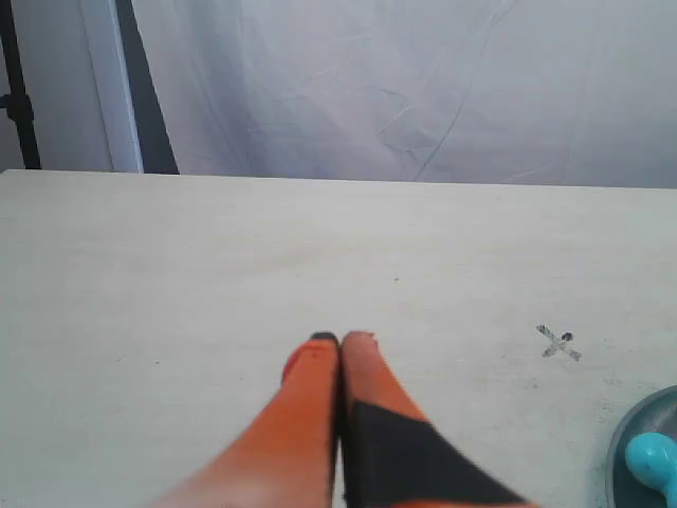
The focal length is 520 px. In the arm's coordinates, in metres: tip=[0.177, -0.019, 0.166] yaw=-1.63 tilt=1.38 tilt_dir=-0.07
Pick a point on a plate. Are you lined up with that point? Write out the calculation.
Plate: at (625, 434)
Where the gripper would land, going straight down: below the picture
Gap right in the picture ≈ 0.186 m
Gap up in the picture ≈ 0.127 m
Picture right, in the arm's axes = (cos(yaw), sin(yaw)) = (cos(-1.63), sin(-1.63)) = (-0.059, -0.998)
Picture up, in the arm's axes = (-sin(yaw), cos(yaw)) = (0.998, -0.059)
Move = gap right × picture right + gap up × picture up = 0.186 × (-0.059, -0.998) + 0.127 × (0.998, -0.059) = (0.116, -0.193) m
New position = tip + move = (0.177, -0.019) + (0.116, -0.193) = (0.293, -0.212) m
Distance to move = √(0.116² + (-0.193)²) = 0.225 m
Lined up (within 0.02 m)? 0.225 ≥ 0.02, so no
